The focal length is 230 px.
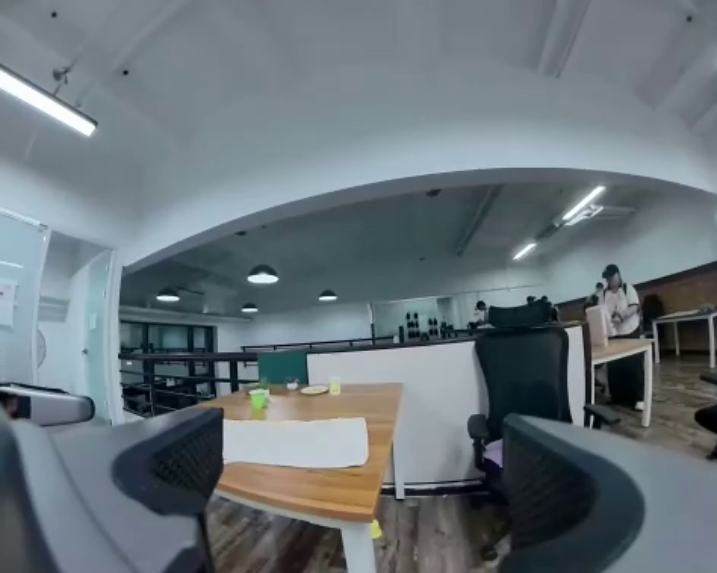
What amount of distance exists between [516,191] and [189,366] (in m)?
8.97

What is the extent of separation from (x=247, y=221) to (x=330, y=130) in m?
1.07

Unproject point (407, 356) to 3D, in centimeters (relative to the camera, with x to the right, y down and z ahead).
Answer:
(28.9, 40.6, 127.9)

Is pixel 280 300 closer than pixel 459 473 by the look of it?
No

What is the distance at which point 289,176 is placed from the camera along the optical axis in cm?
179.7

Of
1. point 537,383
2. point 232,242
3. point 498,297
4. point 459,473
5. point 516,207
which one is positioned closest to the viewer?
point 537,383

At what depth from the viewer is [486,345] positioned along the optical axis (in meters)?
1.15

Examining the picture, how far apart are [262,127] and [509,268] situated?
614.0 centimetres

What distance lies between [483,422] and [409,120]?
2.12 metres

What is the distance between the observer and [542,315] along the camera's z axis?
1.02 m

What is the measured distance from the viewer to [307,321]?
20.071 feet

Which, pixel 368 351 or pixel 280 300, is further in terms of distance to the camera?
pixel 280 300

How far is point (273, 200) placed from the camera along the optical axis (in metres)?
1.79

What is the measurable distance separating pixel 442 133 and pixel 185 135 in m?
2.90

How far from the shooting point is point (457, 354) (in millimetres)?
1219

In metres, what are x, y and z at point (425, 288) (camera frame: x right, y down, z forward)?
(1.748, 0.026, 5.789)

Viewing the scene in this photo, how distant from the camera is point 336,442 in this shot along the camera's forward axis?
0.58 m

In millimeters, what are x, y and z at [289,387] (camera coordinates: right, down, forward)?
(-409, 593, 1237)

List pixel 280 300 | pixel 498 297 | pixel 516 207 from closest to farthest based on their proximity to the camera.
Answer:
1. pixel 516 207
2. pixel 498 297
3. pixel 280 300

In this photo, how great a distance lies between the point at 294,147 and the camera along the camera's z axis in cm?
183.2

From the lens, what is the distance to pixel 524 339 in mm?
1073

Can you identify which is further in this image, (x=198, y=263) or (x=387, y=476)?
(x=198, y=263)

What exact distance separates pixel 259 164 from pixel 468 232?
4.52 metres
